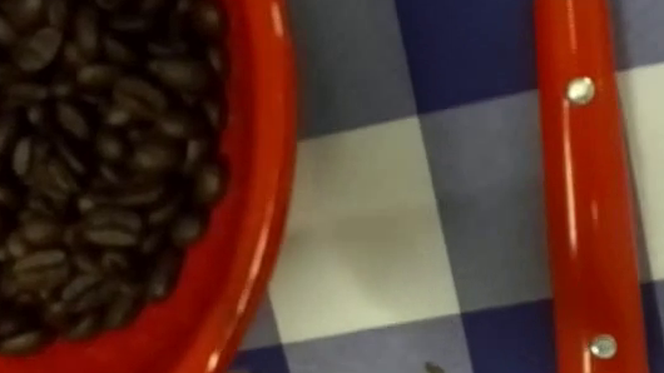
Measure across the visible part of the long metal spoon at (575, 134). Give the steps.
Actual span: about 1.6 cm
Endpoints: (541, 137), (625, 130)
Span in pixels = sqrt((625 - 541)^2 + (137 - 130)^2) = 84 px
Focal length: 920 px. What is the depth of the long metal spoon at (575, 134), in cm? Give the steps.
Distance = focal length * actual span / span in pixels = 920 * 1.6 / 84 = 17.5 cm
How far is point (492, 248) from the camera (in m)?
0.19
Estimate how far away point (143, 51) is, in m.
0.18
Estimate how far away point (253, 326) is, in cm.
20.8
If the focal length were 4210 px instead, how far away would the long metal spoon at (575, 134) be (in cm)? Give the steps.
Distance = focal length * actual span / span in pixels = 4210 * 1.6 / 84 = 80.2 cm
